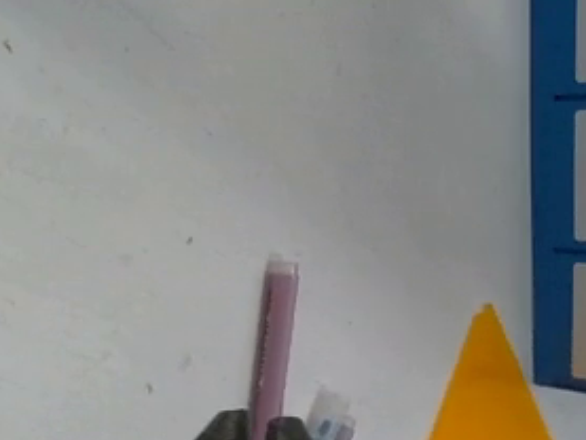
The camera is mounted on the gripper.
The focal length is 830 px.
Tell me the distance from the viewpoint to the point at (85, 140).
Maybe 26.4cm.

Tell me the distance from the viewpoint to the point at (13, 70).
Maybe 24.2cm.

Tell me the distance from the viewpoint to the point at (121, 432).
Maybe 27.9cm.

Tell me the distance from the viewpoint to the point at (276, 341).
Maybe 34.1cm.

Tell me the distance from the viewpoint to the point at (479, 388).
Maybe 52.6cm.

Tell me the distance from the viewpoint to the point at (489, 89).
Maybe 51.2cm.

